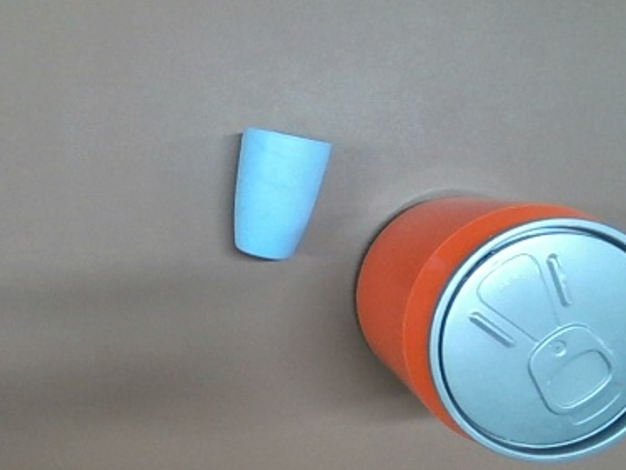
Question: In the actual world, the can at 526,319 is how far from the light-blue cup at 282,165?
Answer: about 231 millimetres

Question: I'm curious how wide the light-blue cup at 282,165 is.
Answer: about 69 millimetres

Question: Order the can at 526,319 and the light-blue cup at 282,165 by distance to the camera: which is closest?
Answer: the can

